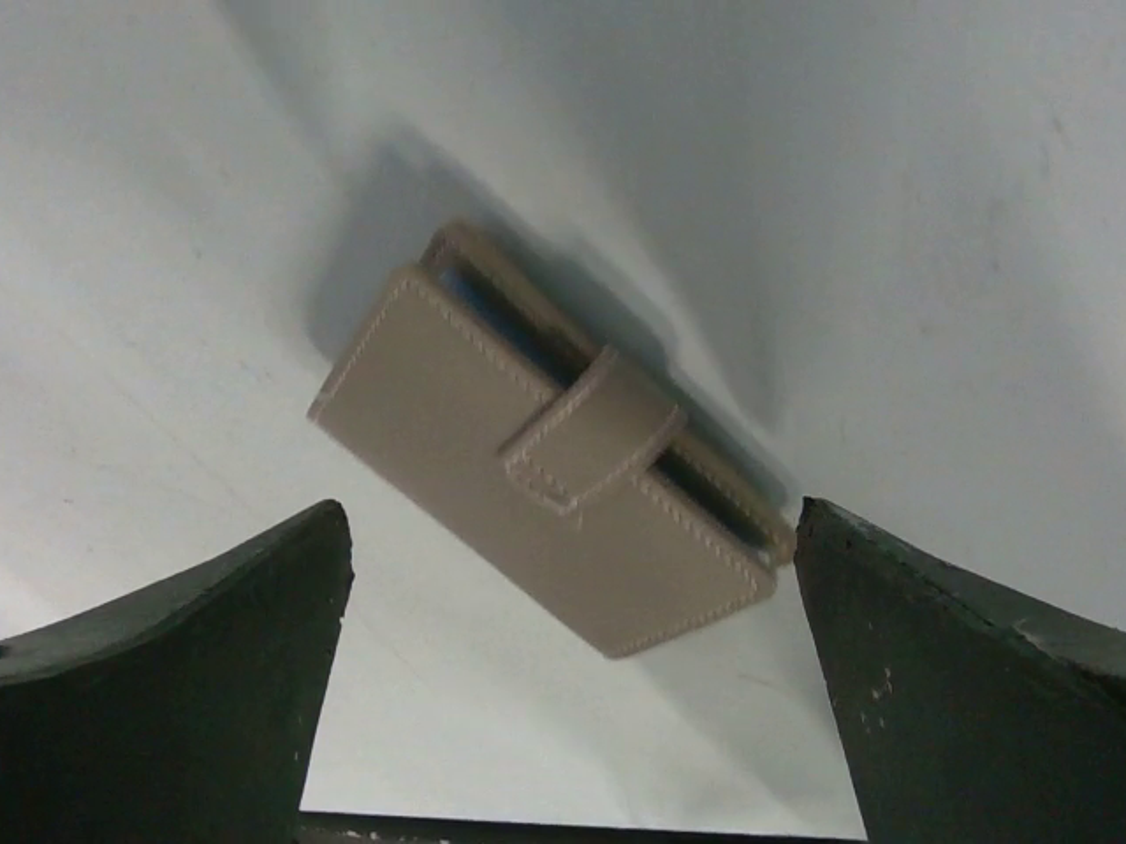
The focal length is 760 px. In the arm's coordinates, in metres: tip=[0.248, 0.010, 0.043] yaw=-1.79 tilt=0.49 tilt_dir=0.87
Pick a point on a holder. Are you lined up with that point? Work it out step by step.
Holder: pixel (553, 461)
Where the gripper would land: (596, 474)
Error right in the image ≈ -0.009 m
Error up in the image ≈ 0.001 m
Image right, in the arm's axes = (cos(yaw), sin(yaw)) = (cos(-1.79), sin(-1.79)) = (-0.217, -0.976)
Image up, in the arm's axes = (-sin(yaw), cos(yaw)) = (0.976, -0.217)
Move = error right · image right + error up · image up = -0.009 · (-0.217, -0.976) + 0.001 · (0.976, -0.217) = (0.003, 0.009) m
New position = tip + move = (0.248, 0.010) + (0.003, 0.009) = (0.251, 0.019) m
Length of the move = √(0.003² + 0.009²) = 0.009 m
Lined up (within 0.02 m)? 0.009 < 0.02, so yes
